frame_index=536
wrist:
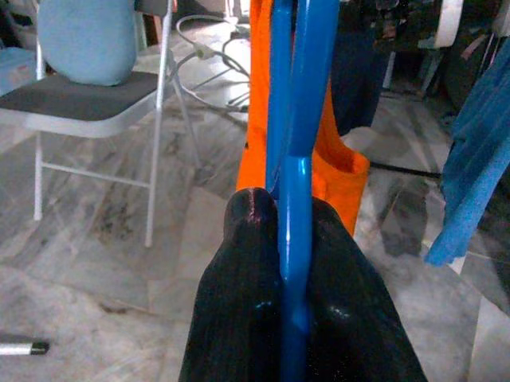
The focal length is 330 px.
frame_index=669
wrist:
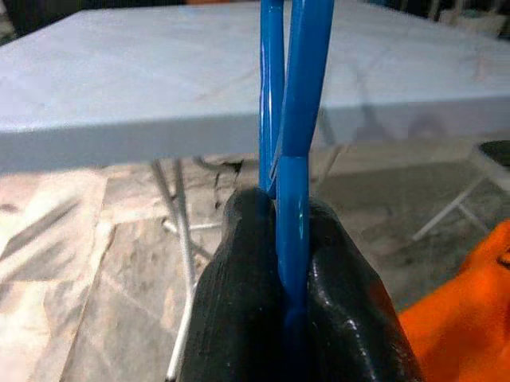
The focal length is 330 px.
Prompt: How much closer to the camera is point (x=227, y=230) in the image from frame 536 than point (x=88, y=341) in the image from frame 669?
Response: 79.7 cm.

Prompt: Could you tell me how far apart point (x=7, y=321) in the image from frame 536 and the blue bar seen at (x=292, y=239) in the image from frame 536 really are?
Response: About 102.8 cm.

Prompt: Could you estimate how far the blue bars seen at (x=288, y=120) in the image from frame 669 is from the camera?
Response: About 6.5 cm.

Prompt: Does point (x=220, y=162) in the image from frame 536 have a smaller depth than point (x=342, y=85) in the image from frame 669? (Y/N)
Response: N.

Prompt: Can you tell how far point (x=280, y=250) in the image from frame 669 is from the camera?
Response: About 6.4 cm.

